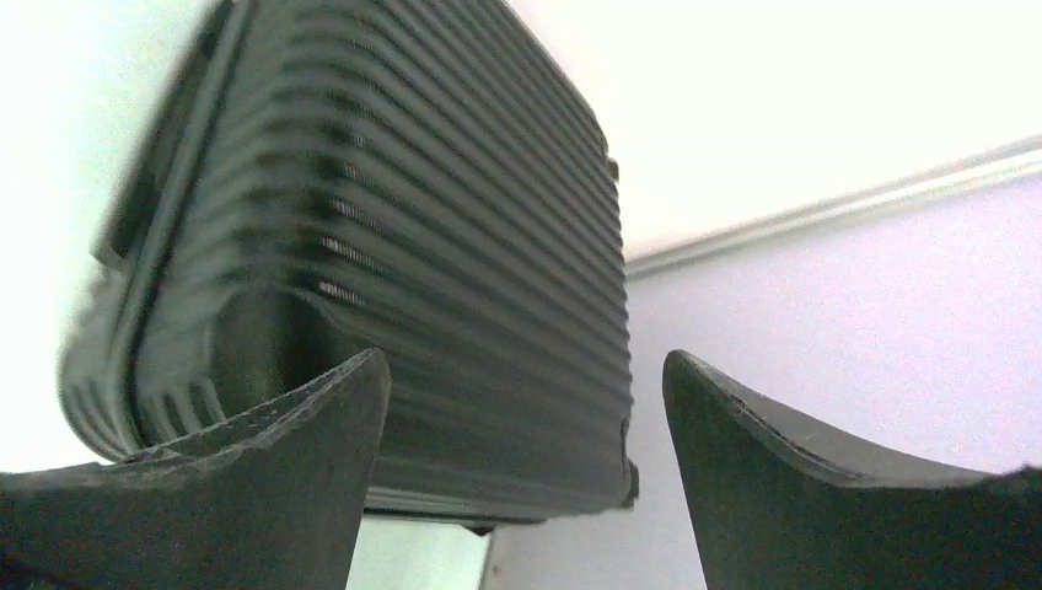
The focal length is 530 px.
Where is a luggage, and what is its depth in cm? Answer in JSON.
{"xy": [366, 203], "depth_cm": 25.0}
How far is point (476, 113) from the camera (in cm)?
35.3
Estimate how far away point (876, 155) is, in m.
0.653
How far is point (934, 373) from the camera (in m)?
0.523
